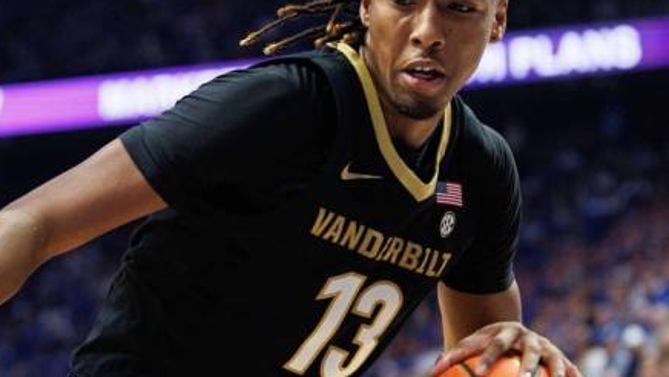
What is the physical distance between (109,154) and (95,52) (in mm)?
36300

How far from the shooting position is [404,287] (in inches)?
239

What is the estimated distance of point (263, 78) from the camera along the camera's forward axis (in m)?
5.52

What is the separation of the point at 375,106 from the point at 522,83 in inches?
1227

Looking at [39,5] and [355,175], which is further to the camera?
[39,5]

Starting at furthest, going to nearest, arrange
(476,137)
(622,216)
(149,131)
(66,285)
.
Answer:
1. (66,285)
2. (622,216)
3. (476,137)
4. (149,131)

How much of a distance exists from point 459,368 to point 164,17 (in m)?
35.7

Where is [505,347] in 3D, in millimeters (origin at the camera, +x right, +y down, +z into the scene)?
(388, 360, 6498)

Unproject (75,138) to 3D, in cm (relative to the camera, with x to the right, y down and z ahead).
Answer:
(-386, -75, 4265)

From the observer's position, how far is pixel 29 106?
133ft

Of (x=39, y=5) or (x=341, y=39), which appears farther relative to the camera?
(x=39, y=5)

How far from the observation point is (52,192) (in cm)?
490

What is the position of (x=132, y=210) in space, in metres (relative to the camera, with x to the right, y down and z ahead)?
(-0.36, 0.04, 5.11)

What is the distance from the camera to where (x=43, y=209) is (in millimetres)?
4830

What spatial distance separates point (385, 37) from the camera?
19.6 ft

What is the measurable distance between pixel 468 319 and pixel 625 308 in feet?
67.2

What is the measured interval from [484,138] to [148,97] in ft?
106

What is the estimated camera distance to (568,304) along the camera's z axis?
29211 millimetres

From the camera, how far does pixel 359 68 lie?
5.89 m

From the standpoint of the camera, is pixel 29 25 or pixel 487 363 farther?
pixel 29 25

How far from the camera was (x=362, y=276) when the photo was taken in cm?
584

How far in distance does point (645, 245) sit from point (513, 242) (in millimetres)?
24286

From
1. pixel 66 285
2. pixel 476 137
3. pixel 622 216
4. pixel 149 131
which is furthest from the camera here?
pixel 66 285
